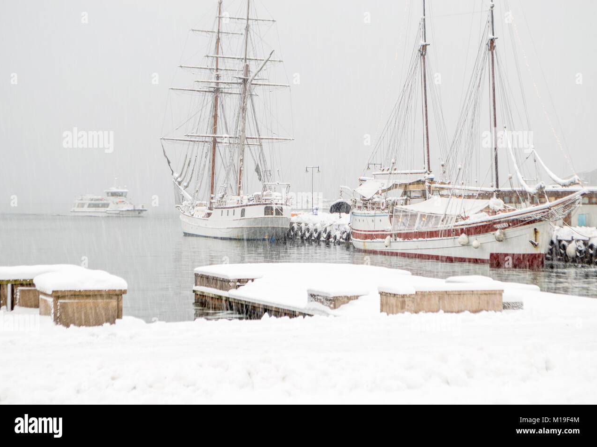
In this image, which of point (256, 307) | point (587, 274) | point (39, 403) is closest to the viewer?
point (39, 403)

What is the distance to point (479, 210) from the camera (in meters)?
49.7

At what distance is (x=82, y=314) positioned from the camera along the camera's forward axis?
31.3ft

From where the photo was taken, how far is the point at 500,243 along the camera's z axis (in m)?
46.7

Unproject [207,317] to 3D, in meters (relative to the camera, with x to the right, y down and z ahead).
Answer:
(-2.79, 2.89, 18.40)

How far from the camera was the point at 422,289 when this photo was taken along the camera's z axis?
38.7 ft

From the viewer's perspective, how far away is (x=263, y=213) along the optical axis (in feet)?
260

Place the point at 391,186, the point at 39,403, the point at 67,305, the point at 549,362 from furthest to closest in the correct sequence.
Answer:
the point at 391,186
the point at 67,305
the point at 549,362
the point at 39,403

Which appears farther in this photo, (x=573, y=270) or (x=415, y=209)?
(x=415, y=209)

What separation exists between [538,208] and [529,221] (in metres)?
1.34

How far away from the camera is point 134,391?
6.37 m

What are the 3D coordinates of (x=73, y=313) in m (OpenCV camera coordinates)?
(-3.56, 1.43, 9.48)

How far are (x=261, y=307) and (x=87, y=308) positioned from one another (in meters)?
6.99

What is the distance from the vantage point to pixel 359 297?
13.2 meters

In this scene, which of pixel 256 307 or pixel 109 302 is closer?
pixel 109 302

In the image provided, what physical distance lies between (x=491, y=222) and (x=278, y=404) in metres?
43.7

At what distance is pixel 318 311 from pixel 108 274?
4858 mm

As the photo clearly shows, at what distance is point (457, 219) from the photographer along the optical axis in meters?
50.4

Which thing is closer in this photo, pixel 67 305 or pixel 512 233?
pixel 67 305

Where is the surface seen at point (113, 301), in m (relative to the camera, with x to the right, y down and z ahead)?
(-3.01, 1.28, 9.79)

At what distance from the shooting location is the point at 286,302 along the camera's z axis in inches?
594

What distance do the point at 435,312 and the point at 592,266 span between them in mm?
37515
